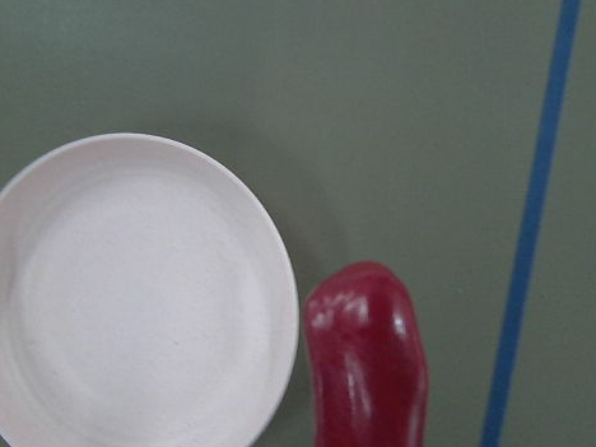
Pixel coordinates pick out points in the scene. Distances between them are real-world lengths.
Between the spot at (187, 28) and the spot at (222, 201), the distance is 11.2 cm.
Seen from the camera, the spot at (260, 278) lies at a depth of 33.6 cm.
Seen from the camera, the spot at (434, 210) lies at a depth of 32.5 cm.
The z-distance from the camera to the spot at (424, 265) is 32.5 cm.
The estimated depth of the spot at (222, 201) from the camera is 33.3 cm.
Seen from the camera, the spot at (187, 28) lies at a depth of 35.9 cm.
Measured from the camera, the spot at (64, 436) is 34.1 cm away.
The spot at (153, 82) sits 36.2 cm from the camera.
